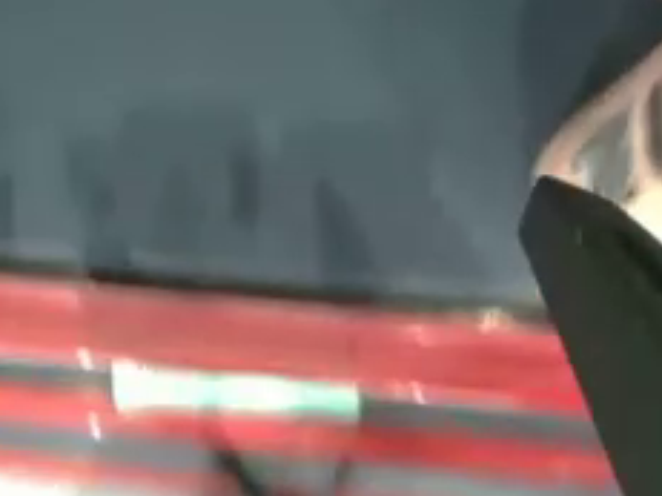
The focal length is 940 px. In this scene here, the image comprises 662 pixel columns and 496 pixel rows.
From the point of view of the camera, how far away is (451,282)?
319 millimetres

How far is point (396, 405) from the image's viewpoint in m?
0.328

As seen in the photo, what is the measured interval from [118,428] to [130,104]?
0.366 ft

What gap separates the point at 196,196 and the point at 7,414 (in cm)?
10.0

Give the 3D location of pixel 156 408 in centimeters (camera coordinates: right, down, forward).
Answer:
(-5.9, 5.5, 31.7)

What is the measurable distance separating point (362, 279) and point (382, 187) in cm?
3.2

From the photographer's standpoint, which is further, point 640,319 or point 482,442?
point 482,442

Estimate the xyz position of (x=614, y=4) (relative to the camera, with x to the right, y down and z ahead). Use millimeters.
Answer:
(95, -84, 356)

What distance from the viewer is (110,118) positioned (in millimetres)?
314

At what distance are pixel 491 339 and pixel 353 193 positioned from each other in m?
0.063

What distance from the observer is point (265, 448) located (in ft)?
1.058

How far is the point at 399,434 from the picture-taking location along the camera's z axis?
32.9 centimetres

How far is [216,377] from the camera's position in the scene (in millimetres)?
319

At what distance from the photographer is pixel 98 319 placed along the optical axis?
11.89 inches

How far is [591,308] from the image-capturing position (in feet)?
0.412

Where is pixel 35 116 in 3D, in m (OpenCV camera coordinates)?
(-0.100, -0.045, 0.310)

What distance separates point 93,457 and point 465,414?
0.412ft

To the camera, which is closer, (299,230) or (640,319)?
(640,319)

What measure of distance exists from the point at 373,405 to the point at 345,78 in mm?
111

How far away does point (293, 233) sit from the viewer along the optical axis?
31.4cm
